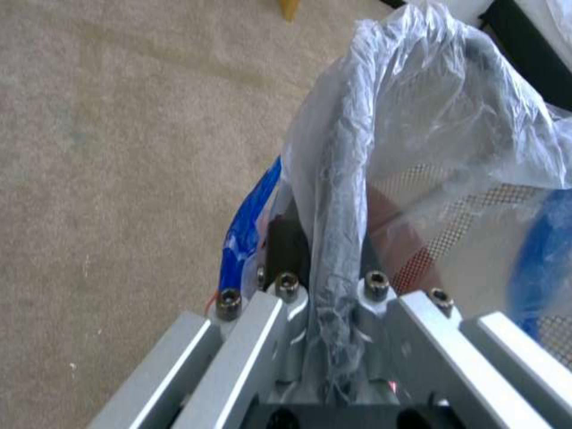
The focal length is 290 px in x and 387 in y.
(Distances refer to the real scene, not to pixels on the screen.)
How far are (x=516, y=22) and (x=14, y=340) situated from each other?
2.48 m

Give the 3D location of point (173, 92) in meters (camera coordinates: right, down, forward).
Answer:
(-0.246, -0.199, 0.632)

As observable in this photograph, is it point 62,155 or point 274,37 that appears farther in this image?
point 274,37

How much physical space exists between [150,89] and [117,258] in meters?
0.30

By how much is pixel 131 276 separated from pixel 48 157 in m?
0.20

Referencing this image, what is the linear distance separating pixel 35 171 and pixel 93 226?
107mm

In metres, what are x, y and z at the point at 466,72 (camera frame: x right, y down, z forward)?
(0.089, -0.052, 0.144)

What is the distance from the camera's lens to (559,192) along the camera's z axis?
0.17 metres

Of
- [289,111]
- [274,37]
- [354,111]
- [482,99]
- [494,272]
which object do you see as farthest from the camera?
[274,37]

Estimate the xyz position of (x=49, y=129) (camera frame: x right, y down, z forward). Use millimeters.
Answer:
(-391, -104, 475)

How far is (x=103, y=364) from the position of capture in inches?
15.06

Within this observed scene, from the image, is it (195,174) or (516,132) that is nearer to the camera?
(516,132)

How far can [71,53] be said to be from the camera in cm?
55.1

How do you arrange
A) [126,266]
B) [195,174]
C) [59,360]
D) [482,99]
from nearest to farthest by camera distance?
[482,99]
[59,360]
[126,266]
[195,174]

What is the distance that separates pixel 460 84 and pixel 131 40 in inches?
27.43

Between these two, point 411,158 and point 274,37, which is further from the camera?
point 274,37

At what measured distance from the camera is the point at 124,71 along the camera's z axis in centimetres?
59.4

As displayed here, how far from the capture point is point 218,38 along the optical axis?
2.581 ft

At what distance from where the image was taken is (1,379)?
33.3cm

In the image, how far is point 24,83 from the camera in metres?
0.49

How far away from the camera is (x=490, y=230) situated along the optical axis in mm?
191

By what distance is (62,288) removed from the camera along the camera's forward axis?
0.39m

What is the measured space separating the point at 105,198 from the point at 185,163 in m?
0.15
